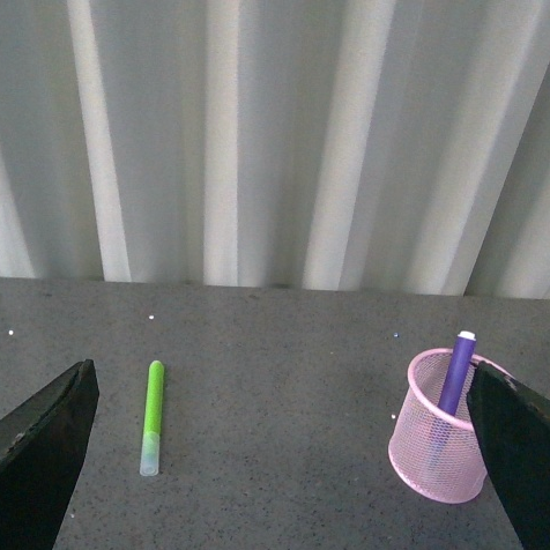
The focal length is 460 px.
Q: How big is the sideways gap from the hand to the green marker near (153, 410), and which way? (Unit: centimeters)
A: For the fingers to line up with the green marker near (153, 410), the hand should shift 8.9 centimeters left.
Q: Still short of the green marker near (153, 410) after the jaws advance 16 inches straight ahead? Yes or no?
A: no
